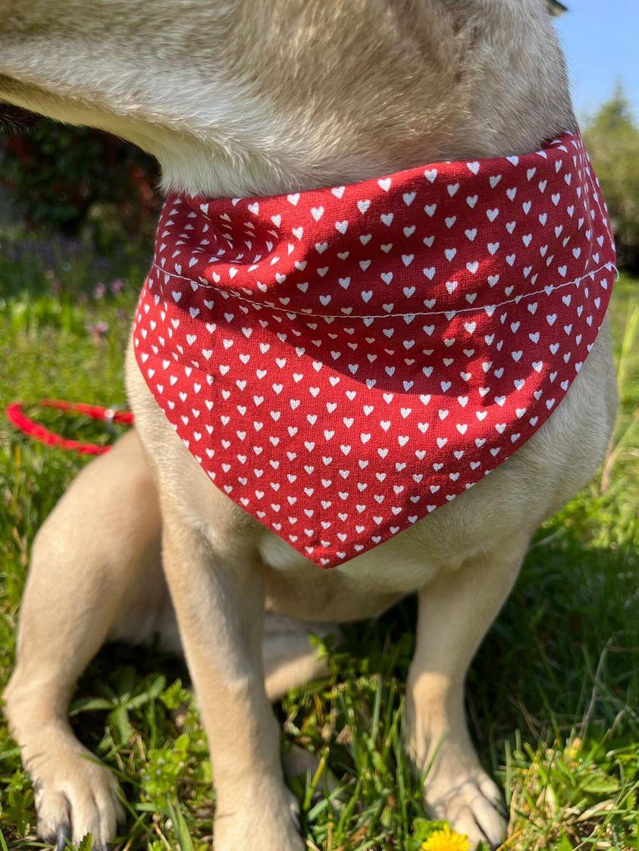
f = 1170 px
<question>If I'm looking through this camera, how far away is the red bandana at x=373, y=336?</question>
<answer>48.4 cm</answer>
